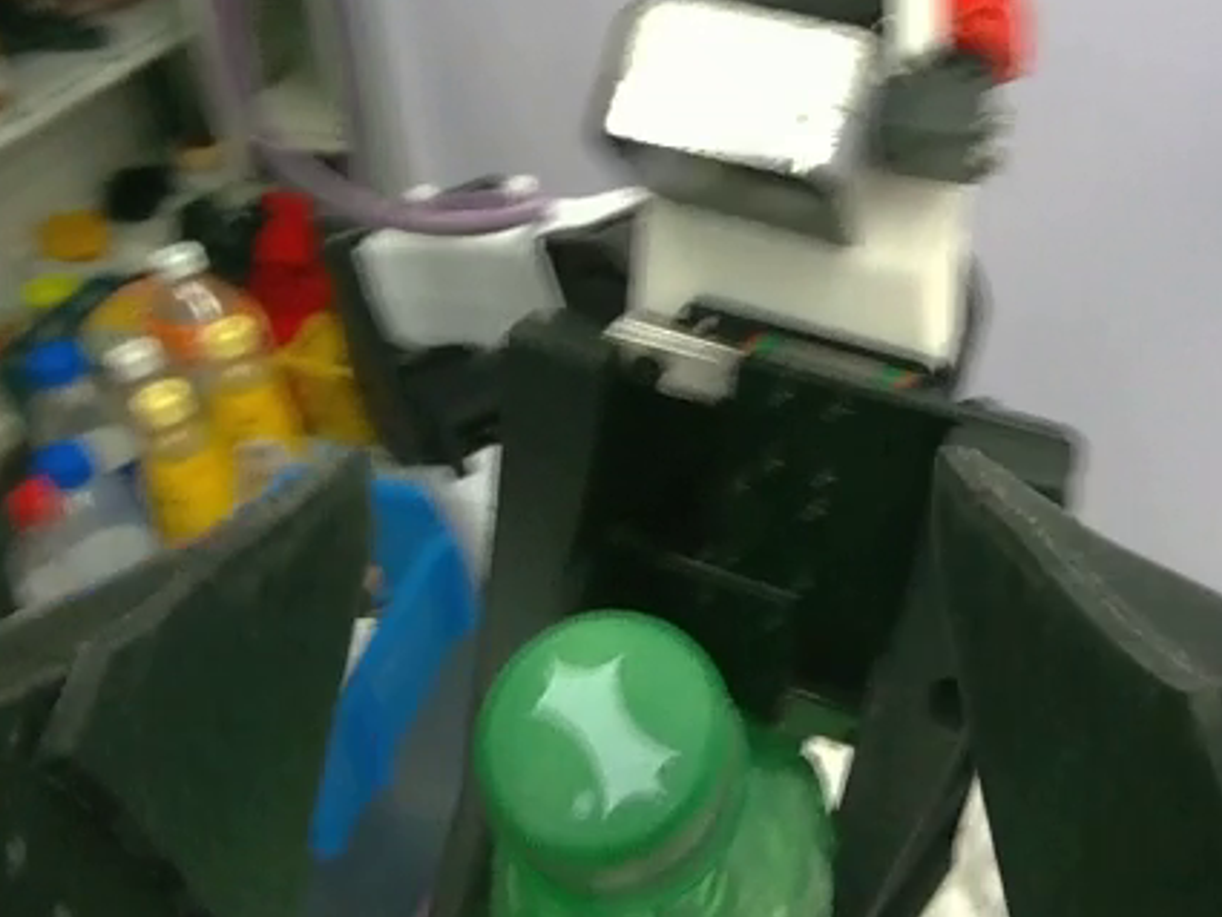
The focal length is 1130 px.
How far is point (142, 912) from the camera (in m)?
0.085
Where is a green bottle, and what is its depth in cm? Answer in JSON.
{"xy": [665, 837], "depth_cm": 12.4}
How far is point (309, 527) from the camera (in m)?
0.121
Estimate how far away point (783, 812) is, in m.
0.166
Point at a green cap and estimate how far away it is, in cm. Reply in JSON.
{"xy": [608, 734], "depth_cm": 12.4}
